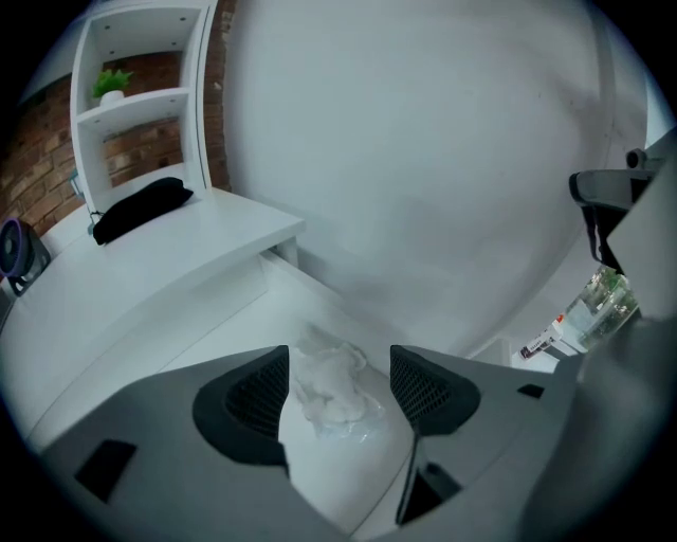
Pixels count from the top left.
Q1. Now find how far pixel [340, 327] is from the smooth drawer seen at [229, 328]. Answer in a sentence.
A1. From the smooth drawer seen at [229, 328] to pixel [340, 327] it is 153 millimetres.

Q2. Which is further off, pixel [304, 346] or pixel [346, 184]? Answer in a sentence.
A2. Of pixel [304, 346] and pixel [346, 184], the one with the larger depth is pixel [346, 184].

